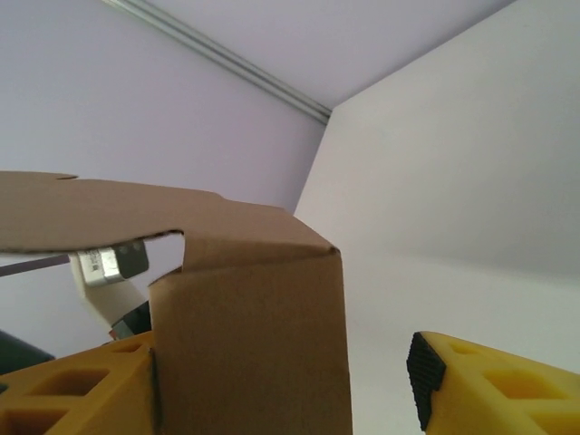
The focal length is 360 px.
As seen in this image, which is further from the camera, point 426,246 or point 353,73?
point 353,73

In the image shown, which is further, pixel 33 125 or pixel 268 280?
pixel 33 125

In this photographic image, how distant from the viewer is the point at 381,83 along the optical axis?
65.1 centimetres

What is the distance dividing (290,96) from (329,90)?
9.9 centimetres

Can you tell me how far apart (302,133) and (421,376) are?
2.615 ft

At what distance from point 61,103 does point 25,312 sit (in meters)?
0.389

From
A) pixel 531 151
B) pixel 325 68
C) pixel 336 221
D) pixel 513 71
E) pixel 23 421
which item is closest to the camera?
pixel 23 421

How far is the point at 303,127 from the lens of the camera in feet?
2.780

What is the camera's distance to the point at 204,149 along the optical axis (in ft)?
2.480

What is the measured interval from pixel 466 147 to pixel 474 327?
202 millimetres

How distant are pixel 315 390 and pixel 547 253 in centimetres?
27.2

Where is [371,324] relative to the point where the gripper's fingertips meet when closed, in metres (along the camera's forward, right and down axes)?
(0.327, 0.093, 0.093)

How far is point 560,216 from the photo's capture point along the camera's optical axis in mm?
276

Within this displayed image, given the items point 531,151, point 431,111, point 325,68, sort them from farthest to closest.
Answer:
1. point 325,68
2. point 431,111
3. point 531,151

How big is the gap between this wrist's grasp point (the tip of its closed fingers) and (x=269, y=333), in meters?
0.019

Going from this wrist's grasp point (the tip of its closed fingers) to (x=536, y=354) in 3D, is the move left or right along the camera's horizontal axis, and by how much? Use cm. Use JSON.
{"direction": "right", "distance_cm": 17.5}

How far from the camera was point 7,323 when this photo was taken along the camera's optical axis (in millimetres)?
627

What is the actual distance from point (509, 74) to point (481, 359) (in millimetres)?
408

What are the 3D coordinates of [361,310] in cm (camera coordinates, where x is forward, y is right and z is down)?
(44.9, 8.8, 11.9)

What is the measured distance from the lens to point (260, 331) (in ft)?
0.256

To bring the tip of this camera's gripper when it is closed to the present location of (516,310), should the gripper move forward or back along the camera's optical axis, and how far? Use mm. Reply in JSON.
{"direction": "forward", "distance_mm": 183}

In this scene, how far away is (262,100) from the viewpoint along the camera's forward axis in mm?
808

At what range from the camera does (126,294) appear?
255 millimetres

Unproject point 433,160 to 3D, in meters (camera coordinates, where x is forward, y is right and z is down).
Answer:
(0.439, 0.176, -0.070)

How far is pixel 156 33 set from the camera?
2.361ft

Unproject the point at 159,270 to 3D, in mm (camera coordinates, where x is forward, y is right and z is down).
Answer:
(709, -265, 108)

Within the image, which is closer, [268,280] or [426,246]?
[268,280]
